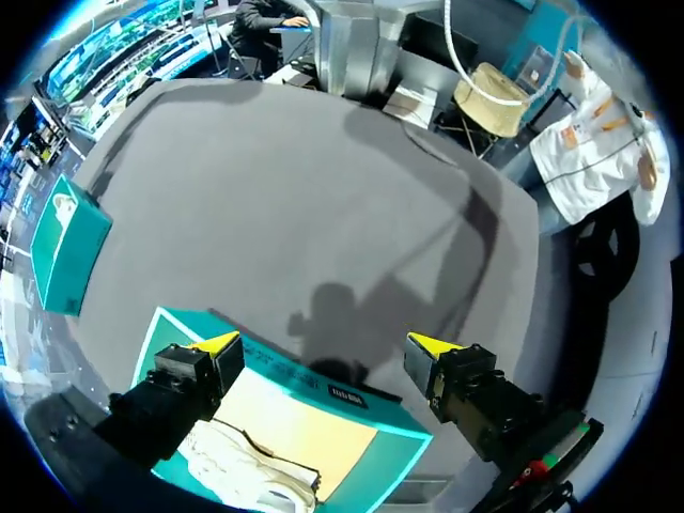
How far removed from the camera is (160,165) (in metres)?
0.427

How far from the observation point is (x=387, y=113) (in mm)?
503

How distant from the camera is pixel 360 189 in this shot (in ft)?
1.405

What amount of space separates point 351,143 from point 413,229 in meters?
0.235

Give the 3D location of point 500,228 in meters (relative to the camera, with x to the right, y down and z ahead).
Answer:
(0.396, -0.067, 0.432)

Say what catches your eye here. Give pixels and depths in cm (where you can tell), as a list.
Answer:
- box wall [321, 383]: 27.7 cm
- shoe [251, 465]

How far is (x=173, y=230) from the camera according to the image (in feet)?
1.250

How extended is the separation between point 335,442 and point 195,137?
2.483 ft

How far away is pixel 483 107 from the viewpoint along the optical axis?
121.4 centimetres

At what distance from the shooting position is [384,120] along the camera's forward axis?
494 mm

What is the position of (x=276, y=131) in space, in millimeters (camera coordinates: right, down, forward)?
(-138, -292, 464)

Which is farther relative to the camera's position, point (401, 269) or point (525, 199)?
point (525, 199)

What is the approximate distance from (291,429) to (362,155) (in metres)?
0.552

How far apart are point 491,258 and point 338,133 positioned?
0.445 metres

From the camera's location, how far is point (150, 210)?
0.390m

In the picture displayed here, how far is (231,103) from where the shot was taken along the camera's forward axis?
498 mm

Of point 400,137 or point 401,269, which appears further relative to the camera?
point 400,137

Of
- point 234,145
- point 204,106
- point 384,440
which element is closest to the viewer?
point 384,440
